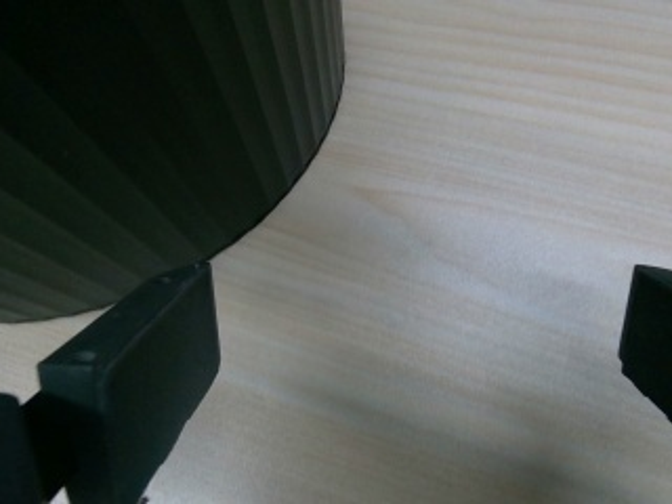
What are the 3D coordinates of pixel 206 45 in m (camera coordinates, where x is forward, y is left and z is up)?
(0.093, 0.026, 0.041)

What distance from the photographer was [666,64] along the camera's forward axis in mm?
157

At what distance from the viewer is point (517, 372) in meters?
0.120

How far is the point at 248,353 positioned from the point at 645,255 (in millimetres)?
121

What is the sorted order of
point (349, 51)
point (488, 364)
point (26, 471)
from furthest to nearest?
point (349, 51) > point (488, 364) > point (26, 471)

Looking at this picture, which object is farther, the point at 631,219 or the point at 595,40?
the point at 595,40

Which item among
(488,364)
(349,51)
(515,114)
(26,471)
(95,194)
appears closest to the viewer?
(26,471)

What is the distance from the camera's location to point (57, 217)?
101mm

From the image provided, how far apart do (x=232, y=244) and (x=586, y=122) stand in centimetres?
12.7

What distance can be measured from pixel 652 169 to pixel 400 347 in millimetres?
102

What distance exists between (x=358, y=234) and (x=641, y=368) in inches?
3.37

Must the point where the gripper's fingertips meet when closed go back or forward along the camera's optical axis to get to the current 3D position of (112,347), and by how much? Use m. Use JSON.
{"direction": "back", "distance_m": 0.048}

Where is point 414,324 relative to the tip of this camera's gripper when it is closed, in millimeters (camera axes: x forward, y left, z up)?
(18, -4, -12)

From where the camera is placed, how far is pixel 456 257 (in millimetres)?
136

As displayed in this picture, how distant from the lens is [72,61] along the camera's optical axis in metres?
0.079

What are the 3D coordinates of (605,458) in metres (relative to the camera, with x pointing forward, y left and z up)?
(0.108, -0.068, -0.052)

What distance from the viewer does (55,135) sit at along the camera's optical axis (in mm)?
86

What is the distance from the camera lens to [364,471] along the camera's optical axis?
11.5 centimetres

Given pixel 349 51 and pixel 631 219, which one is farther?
pixel 349 51

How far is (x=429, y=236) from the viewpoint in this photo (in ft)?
0.460

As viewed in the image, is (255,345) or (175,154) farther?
(255,345)

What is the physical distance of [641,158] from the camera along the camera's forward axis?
142mm

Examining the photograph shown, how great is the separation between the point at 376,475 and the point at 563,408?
5.2 cm

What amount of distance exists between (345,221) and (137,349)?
8.9 centimetres

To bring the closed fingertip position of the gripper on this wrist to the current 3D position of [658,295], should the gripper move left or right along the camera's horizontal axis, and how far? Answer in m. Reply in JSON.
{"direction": "right", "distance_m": 0.038}

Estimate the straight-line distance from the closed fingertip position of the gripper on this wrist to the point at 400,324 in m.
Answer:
0.023

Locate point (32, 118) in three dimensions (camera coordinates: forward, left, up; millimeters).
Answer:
(82, 51, 23)
